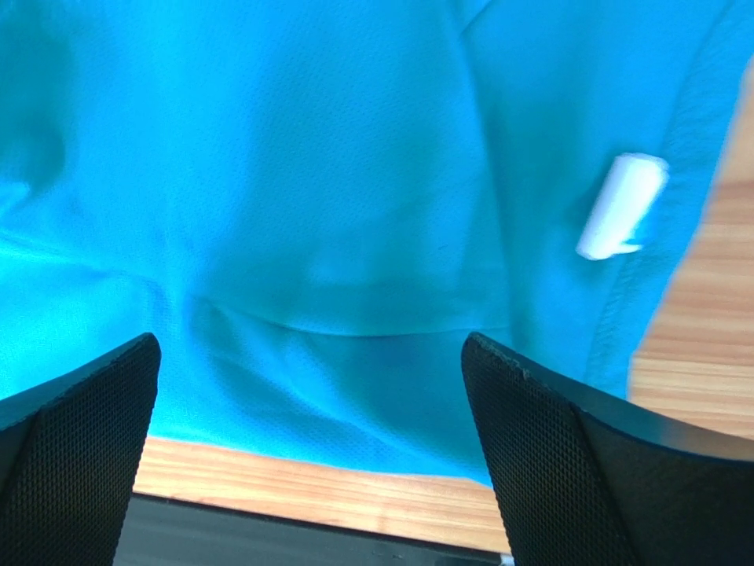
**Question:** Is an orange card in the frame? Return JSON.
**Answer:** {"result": false}

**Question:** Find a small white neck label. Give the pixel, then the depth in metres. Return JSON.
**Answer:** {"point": [621, 206], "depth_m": 0.134}

